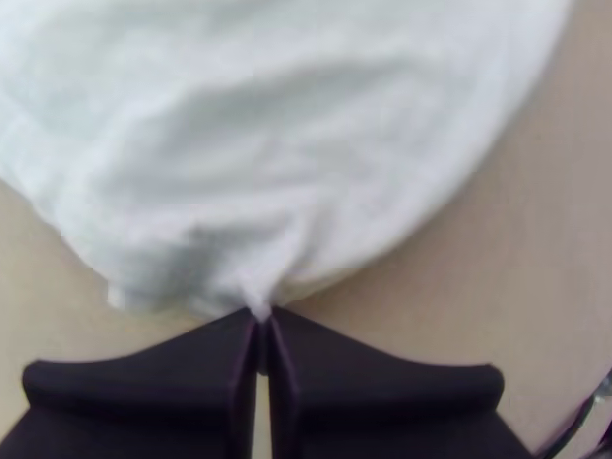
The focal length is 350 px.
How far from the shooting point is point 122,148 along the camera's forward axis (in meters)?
0.093

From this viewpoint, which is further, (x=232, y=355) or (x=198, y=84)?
(x=198, y=84)

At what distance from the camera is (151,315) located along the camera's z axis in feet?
0.368

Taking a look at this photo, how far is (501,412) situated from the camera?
5.96 inches

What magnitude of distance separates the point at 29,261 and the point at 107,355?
49mm

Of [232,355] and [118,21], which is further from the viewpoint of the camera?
[118,21]

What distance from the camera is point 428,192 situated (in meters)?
0.114

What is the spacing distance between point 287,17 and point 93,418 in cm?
11.3

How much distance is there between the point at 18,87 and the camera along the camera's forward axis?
0.085 metres

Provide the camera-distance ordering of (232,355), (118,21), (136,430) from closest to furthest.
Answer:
(136,430)
(232,355)
(118,21)

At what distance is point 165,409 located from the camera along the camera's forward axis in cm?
3.6

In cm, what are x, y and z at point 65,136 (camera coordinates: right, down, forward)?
(-8.0, -3.2, 9.2)

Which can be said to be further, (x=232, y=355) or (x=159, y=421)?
(x=232, y=355)

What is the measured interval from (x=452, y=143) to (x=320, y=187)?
0.051m

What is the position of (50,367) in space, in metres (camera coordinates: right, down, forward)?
(-0.035, 0.020, 0.036)

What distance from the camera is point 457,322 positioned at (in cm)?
13.0

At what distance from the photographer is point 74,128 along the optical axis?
0.303 feet

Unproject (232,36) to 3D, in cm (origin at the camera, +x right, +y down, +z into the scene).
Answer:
(-2.1, -6.0, 9.4)

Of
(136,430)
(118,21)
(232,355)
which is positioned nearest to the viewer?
(136,430)

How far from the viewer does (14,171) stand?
3.62 inches

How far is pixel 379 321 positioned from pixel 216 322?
65 millimetres

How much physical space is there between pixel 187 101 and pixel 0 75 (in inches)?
3.29

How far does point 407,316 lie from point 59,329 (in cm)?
13.9
